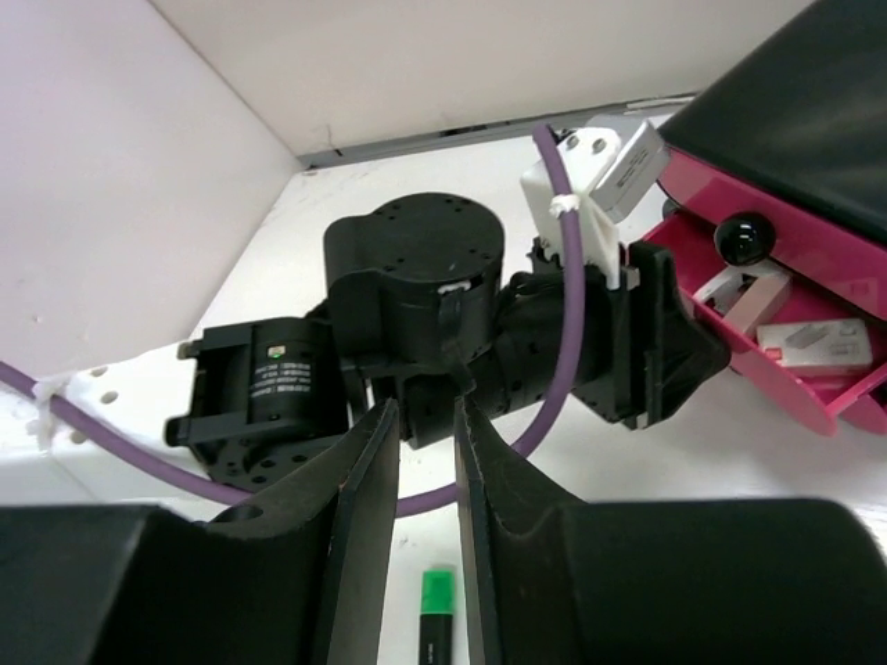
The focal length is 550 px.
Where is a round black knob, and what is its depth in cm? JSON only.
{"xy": [743, 236], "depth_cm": 27.8}
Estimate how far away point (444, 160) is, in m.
0.765
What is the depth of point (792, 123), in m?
0.275
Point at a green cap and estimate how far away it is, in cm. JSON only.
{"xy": [438, 582], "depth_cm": 42.7}
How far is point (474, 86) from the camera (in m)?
0.721
